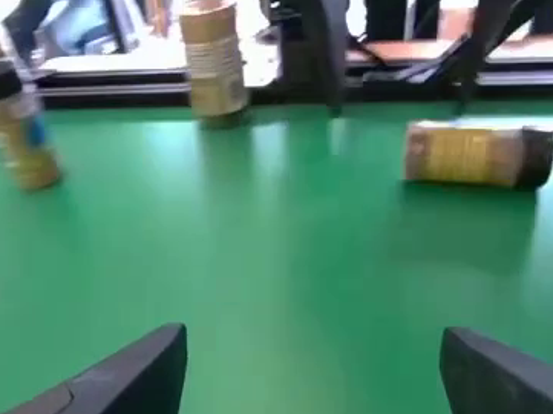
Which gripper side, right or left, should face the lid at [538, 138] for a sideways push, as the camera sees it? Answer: right
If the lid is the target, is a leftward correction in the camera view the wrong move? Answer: yes
